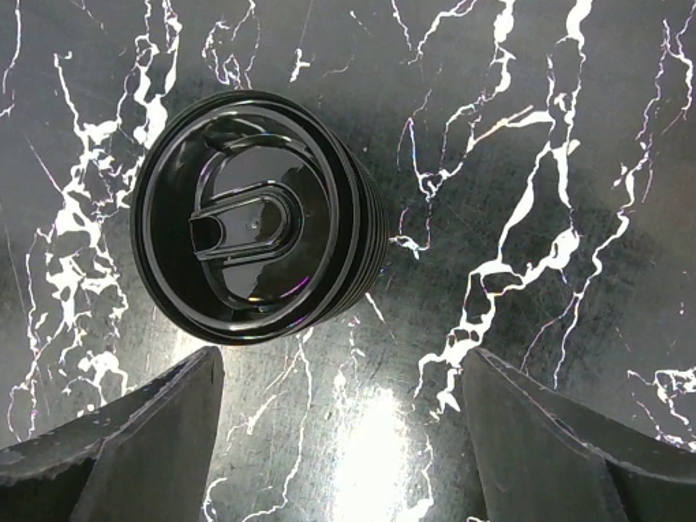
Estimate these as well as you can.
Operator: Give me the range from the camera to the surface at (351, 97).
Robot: 0.273 m
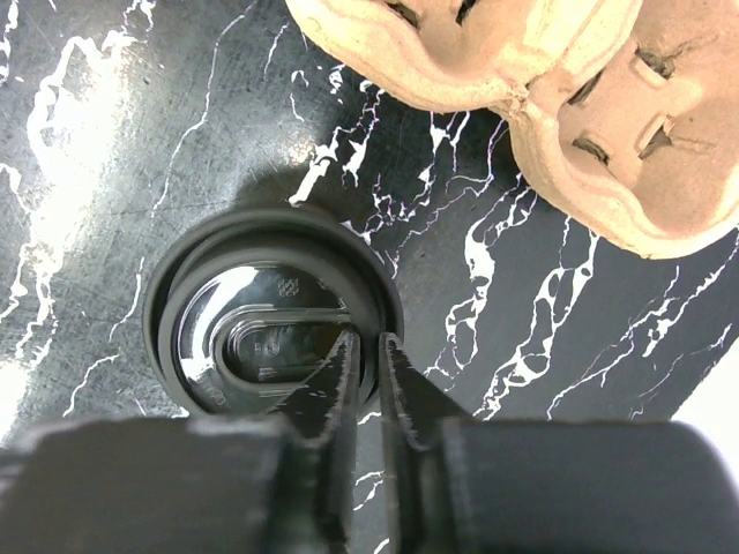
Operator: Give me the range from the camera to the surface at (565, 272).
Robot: 0.259 m
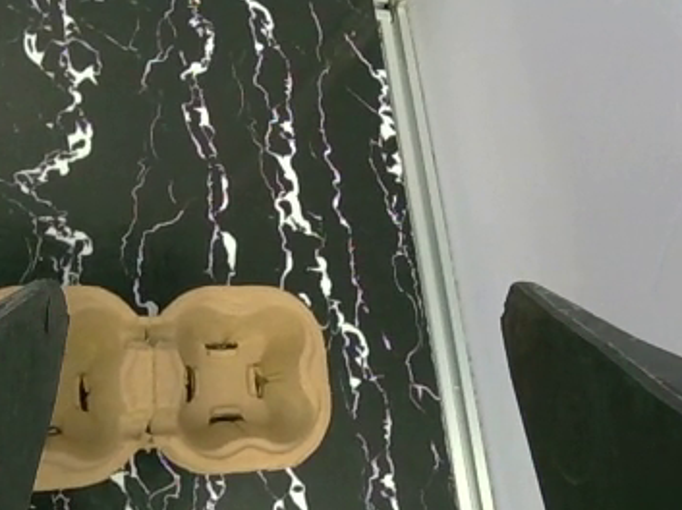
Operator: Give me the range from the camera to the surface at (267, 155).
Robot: 0.561 m
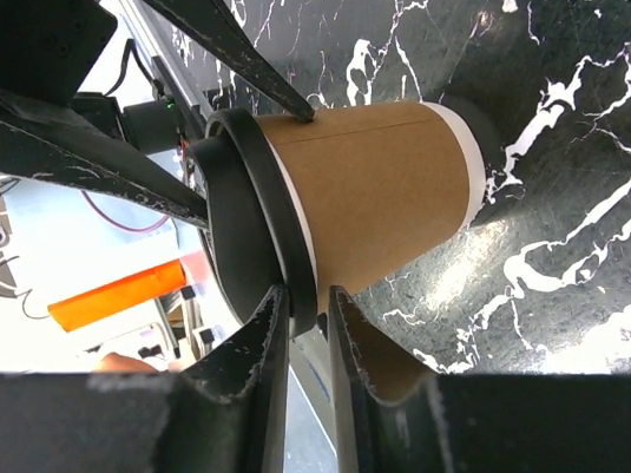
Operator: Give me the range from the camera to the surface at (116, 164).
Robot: 0.141 m
